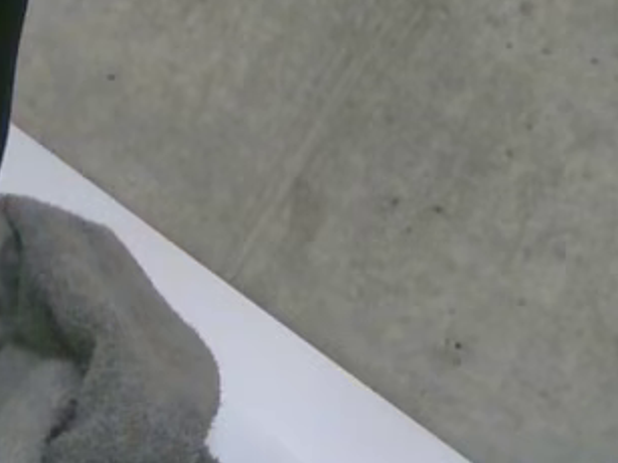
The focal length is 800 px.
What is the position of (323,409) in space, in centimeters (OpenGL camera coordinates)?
(1.3, -14.2, -66.1)

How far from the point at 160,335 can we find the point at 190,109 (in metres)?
0.359

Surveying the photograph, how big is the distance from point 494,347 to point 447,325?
4.3cm

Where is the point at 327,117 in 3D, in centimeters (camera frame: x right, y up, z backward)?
(1.7, 10.4, -71.6)

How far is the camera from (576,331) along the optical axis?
0.658m

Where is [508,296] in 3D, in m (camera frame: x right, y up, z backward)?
(0.170, -0.055, -0.675)

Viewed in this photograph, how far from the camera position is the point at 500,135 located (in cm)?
66.2

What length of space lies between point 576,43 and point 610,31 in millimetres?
29

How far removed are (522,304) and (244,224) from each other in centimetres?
26.4

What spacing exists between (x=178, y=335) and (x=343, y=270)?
0.917ft

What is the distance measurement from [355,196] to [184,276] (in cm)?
16.9

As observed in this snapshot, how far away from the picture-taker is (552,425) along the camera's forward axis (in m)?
0.674

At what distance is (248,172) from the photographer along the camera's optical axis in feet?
2.457

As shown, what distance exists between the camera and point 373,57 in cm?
69.4

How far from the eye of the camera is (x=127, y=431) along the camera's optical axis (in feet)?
1.255

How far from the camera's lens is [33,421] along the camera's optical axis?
38.4 centimetres

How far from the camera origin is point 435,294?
0.698 metres

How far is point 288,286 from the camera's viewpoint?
2.450ft
